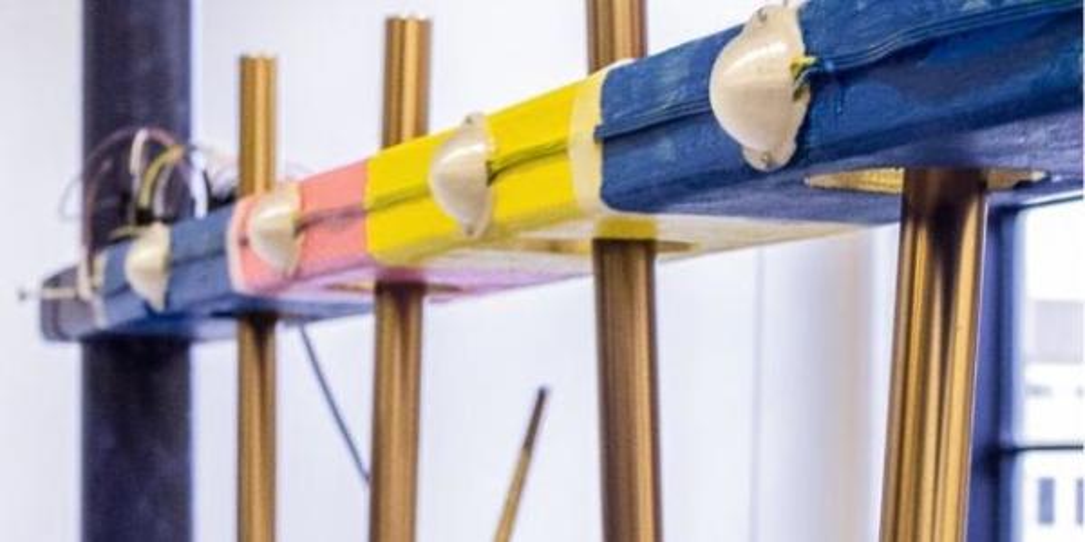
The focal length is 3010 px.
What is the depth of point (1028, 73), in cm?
121.8
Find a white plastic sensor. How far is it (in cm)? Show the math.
Position in the image: (465, 176)
Edge pixels: (465, 233), (471, 114)
Size in pixels = sqrt((471 - 465)^2 + (233 - 114)^2) = 119 px
Actual size: about 6.3 cm
Distance = focal length * actual size / size in pixels = 3010 * 6.3 / 119 = 159.4 cm
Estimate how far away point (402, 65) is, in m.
1.79
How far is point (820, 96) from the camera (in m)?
1.31
